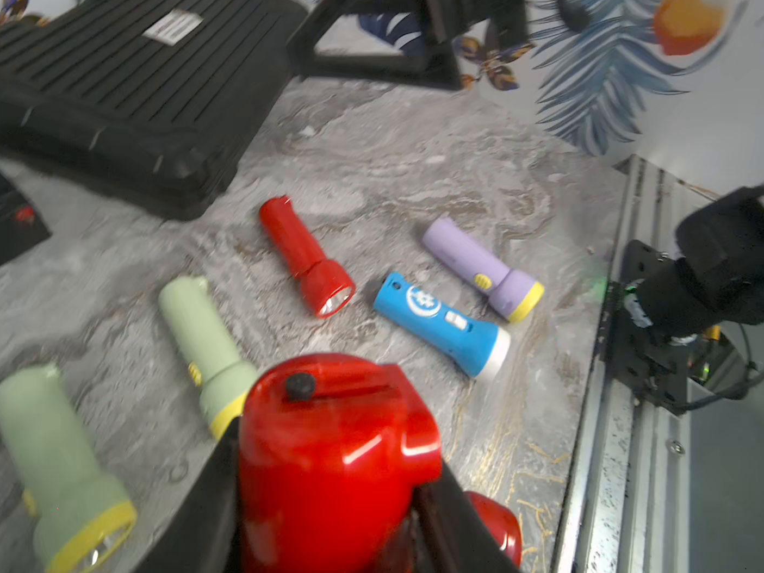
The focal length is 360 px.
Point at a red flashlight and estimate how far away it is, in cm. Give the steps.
Location: (328, 288)
Edge pixels: (265, 202), (340, 308)
Apparent size = √((340 − 265)² + (308 − 202)²) = 130 px
Physical size ≈ 12.4 cm
Depth = focal length × physical size ÷ apparent size = 360 × 12.4 ÷ 130 = 34.3 cm
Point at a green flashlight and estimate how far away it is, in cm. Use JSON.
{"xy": [81, 499], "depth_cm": 21.0}
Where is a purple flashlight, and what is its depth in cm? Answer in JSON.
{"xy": [513, 291], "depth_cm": 34.8}
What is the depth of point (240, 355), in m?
0.279
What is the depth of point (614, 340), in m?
0.374
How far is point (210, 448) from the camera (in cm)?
26.5
